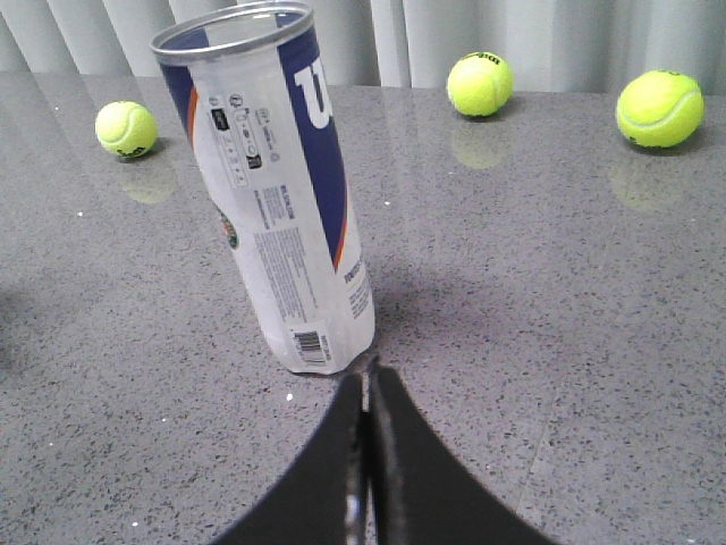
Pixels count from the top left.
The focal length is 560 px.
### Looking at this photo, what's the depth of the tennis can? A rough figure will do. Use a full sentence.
The tennis can is at a depth of 27 cm.

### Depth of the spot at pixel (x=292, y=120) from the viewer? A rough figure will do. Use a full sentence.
The camera is separated from the spot at pixel (x=292, y=120) by 25 cm.

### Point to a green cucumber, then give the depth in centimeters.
I can't find the green cucumber in this picture.

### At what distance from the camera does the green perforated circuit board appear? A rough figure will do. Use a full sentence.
I don't see any green perforated circuit board in this image.

